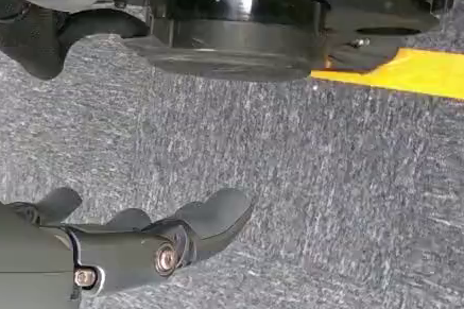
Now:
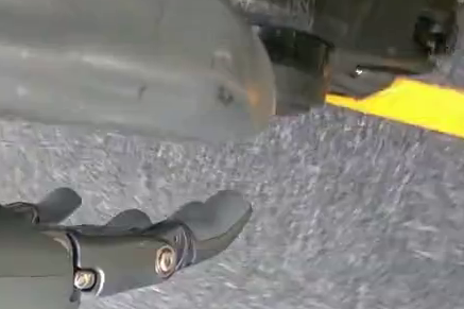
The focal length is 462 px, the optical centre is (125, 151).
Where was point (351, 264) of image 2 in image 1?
[373, 241]
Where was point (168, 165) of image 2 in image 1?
[179, 158]
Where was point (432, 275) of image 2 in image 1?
[457, 244]
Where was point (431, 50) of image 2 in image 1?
[430, 6]
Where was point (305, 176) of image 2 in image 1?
[317, 157]
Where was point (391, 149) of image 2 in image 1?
[401, 120]
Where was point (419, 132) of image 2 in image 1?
[429, 100]
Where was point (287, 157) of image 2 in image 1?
[297, 139]
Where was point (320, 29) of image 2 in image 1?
out of view
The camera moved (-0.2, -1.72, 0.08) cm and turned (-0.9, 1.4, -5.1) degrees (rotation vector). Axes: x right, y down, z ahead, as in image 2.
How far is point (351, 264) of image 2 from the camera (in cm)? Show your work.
Same point in image 1: (373, 241)
Lens distortion: small
Corrected for the turn = (373, 241) rotated by (0.9, -1.4, 5.1) degrees = (349, 253)
Shift in y = 253 − 264 = -11 px
Pixels from centre = 253 − 151 = 102 px
Depth = (focal length × move down − pixels from centre × move ahead) / shift = (462 × (-1.72) − 102 × 0.08) / (-11) = (-794.64 − 8.16) / (-11) = -802.8 / (-11) = 73.0 cm
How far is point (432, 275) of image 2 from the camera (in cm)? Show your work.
Same point in image 1: (457, 244)
Lens distortion: too large to triangulate
Depth ≈ 66.6 cm
